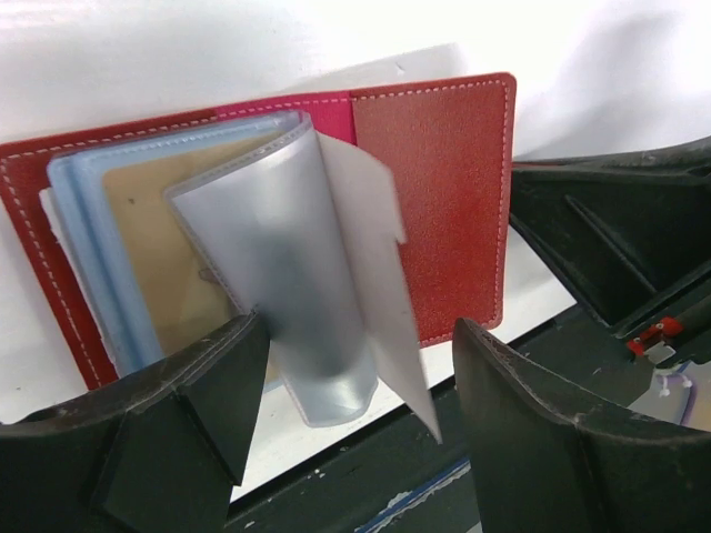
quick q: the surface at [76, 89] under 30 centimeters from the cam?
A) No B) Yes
B
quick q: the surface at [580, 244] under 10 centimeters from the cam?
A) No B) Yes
A
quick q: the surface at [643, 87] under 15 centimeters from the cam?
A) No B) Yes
A
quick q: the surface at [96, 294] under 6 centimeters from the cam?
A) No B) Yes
A
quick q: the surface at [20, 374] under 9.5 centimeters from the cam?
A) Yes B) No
B
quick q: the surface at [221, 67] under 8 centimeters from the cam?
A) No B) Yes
A
